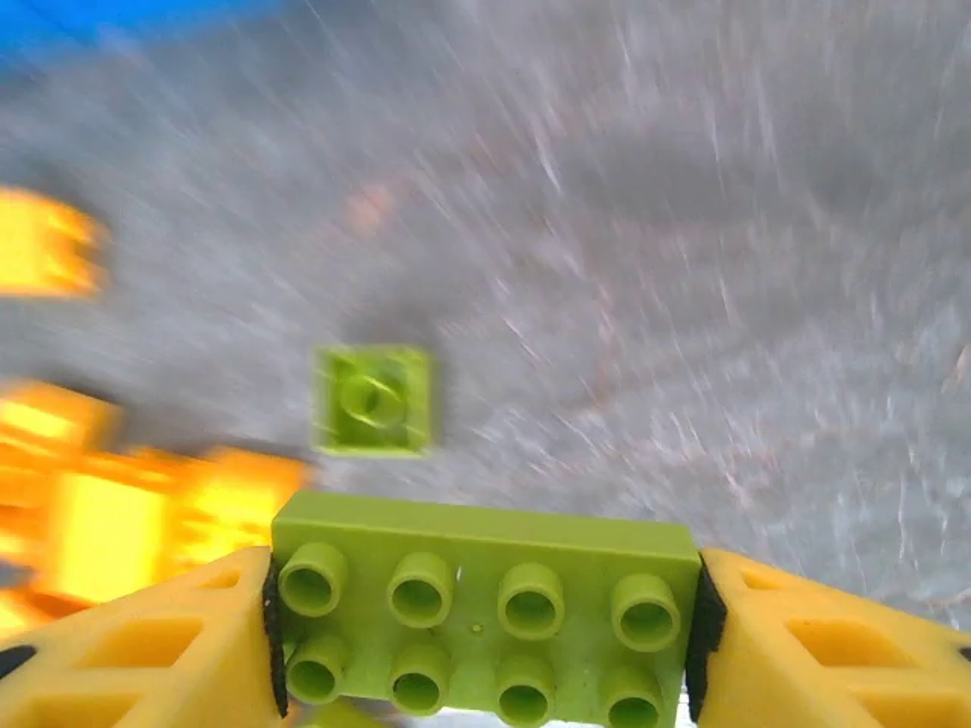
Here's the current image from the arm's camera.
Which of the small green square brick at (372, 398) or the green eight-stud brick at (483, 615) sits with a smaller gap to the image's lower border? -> the green eight-stud brick
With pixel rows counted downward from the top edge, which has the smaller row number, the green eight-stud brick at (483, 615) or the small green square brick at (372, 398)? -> the small green square brick
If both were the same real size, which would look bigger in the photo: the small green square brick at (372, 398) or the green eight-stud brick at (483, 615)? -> the green eight-stud brick
